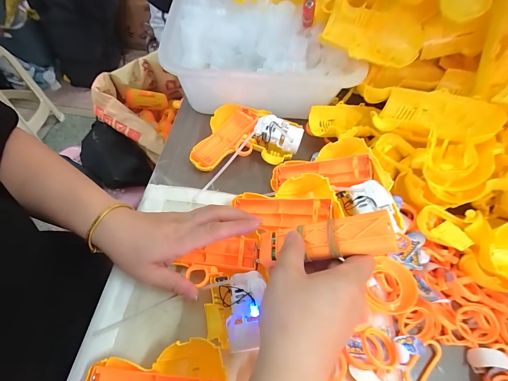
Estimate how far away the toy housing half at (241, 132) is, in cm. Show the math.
Endpoints: (192, 148), (302, 137)
Real size ≈ 16.3 cm
Apparent size = √((302 − 192)² + (148 − 137)²) = 111 px
Focal length ≈ 250 px
Depth = focal length × real size ÷ apparent size = 250 × 16.3 ÷ 111 = 36.7 cm
